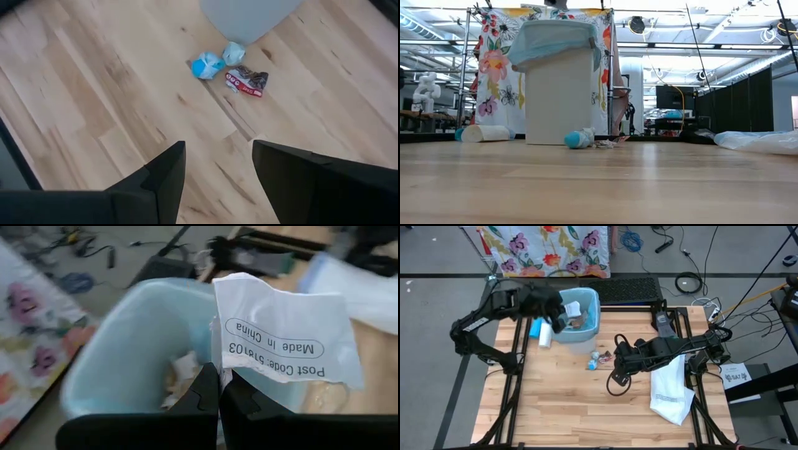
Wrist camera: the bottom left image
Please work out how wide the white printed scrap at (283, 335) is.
0.062 metres
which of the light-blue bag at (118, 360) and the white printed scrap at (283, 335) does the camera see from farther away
the light-blue bag
